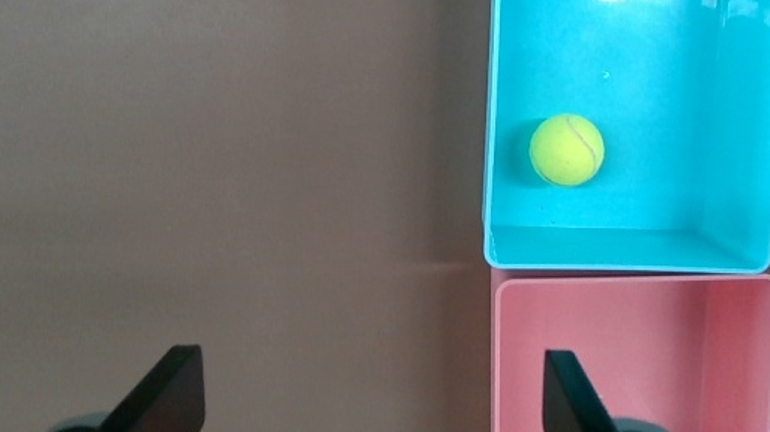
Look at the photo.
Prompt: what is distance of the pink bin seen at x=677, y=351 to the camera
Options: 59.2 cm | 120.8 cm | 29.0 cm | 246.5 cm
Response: 59.2 cm

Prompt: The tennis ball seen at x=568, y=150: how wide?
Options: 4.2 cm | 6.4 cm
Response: 6.4 cm

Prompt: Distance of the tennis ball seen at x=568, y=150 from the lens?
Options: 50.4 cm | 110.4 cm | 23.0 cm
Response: 50.4 cm

